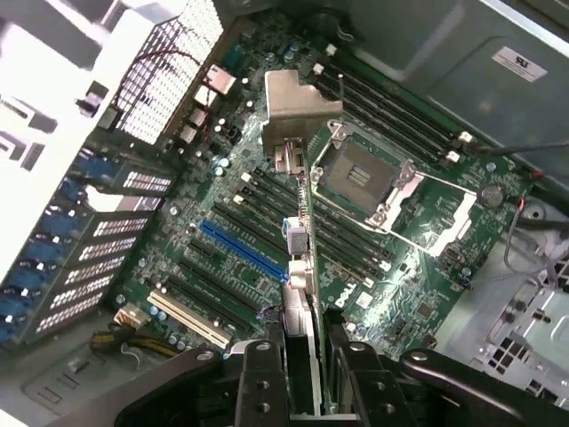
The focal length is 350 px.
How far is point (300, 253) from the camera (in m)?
0.15
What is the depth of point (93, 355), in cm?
27.4
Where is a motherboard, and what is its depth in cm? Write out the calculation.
Pixel: (206, 275)
Opposite edges: (187, 157), (452, 306)
Apparent span = sqrt((452 - 187)**2 + (306 - 157)**2) = 304 px
Physical span ~ 28.9 cm
Distance = focal length * physical span / apparent span = 350 * 28.9 / 304 = 33.3 cm
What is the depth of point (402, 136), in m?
0.33
